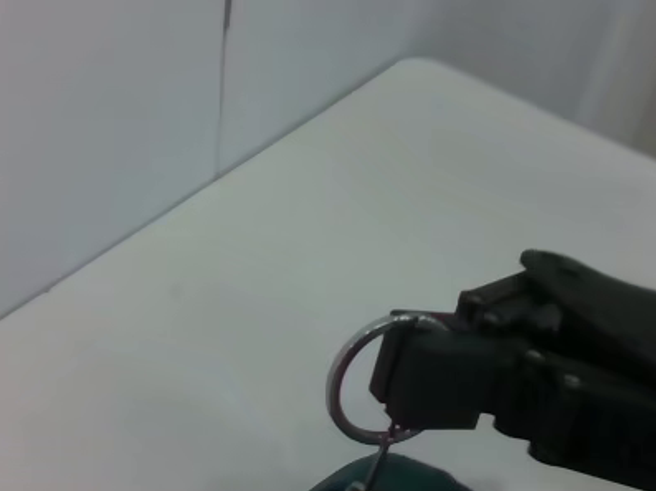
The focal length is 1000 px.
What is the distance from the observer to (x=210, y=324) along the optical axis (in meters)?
0.52

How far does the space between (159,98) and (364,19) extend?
189 millimetres

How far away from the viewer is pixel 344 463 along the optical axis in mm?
461

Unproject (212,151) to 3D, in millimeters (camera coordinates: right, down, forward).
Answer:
(-67, -54, 584)

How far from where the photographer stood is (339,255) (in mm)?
572

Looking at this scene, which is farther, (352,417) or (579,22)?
(579,22)

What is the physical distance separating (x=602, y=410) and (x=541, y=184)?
399 millimetres

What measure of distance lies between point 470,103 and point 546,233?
0.459 feet

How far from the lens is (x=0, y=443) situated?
1.453ft

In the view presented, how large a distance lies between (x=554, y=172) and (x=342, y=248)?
0.17m

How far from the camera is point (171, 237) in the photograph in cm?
56.2

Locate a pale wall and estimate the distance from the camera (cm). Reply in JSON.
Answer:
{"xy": [14, 124], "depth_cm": 43.9}

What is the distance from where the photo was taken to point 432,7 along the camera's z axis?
72.8cm

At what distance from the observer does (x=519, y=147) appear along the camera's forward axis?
68.2cm

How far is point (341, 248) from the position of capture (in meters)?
0.58

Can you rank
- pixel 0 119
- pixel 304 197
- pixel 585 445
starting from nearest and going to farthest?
pixel 585 445 → pixel 0 119 → pixel 304 197

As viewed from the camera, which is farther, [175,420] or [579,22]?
[579,22]

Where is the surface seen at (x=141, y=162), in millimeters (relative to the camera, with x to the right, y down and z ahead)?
(-98, -43, 532)
